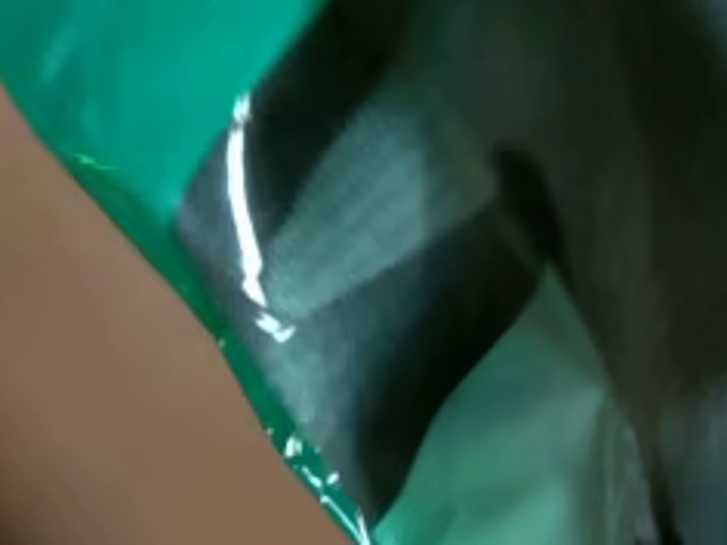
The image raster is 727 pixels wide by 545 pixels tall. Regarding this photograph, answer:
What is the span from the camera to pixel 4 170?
0.565 feet

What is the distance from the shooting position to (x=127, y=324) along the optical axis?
0.18 metres

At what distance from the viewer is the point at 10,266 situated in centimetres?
18.9

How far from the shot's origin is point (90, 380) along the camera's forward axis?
0.20 metres

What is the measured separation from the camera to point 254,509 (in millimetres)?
186

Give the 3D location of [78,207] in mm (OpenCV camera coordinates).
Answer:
(-42, -10, 165)

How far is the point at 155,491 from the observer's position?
20.6 centimetres

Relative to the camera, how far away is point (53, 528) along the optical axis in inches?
9.74

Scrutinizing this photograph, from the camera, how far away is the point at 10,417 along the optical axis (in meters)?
0.23

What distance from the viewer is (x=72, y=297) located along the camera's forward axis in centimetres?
18.2
